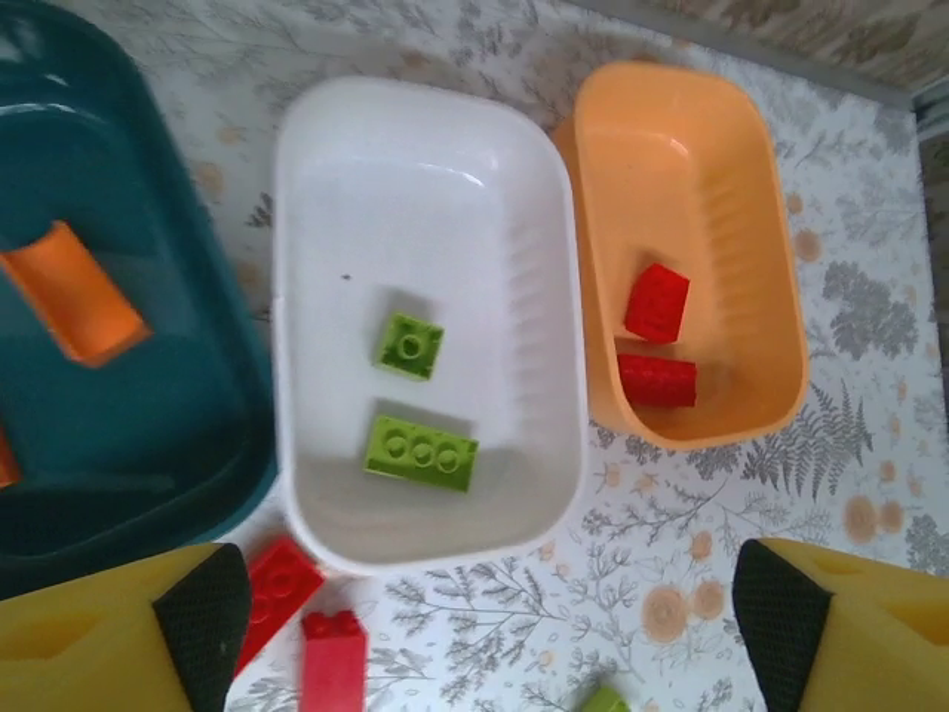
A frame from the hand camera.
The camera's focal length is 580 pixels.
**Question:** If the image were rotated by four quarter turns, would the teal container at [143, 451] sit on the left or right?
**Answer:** left

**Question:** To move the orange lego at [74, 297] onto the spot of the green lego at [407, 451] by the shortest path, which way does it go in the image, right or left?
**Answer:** right

